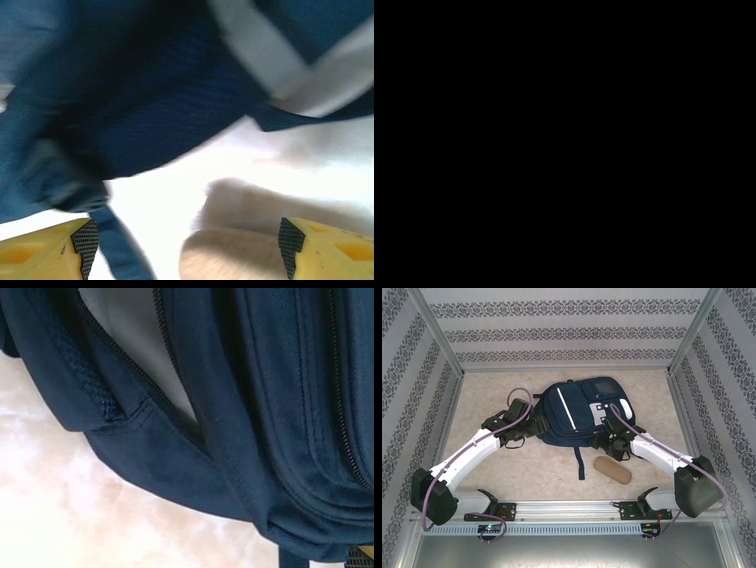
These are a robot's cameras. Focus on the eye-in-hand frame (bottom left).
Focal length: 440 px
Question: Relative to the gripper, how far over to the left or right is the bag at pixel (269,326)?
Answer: right: 4 cm

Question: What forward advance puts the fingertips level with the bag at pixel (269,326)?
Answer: 10 cm

